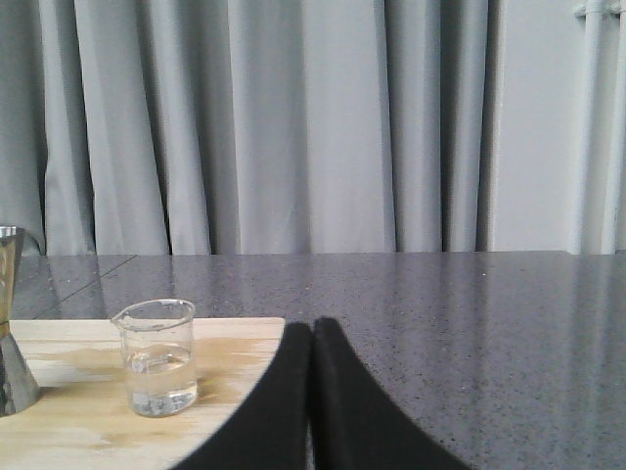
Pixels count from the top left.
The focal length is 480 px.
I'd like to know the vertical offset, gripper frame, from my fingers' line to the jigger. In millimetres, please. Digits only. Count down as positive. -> 138
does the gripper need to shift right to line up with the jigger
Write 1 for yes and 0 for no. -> 0
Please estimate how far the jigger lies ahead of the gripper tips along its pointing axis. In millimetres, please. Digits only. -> 161
